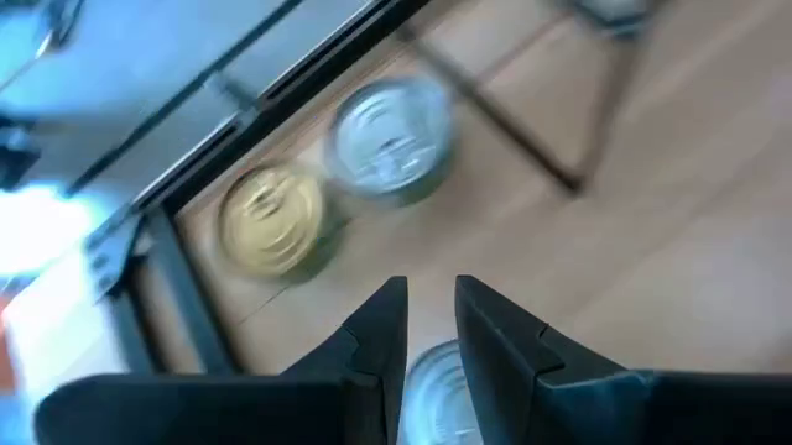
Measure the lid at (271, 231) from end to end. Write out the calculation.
Actual size ≈ 7.8 cm
Edges: (271, 166), (271, 275)
Size in the image = 275 - 166 = 109 px
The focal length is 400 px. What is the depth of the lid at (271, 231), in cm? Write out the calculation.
Depth = focal length × actual size / size in the image = 400 × 7.8 / 109 = 28.6 cm
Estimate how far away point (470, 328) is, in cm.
8.8
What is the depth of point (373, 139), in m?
0.268
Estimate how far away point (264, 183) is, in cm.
28.2
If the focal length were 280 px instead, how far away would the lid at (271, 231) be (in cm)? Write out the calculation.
Depth = focal length × actual size / size in the image = 280 × 7.8 / 109 = 20.0 cm
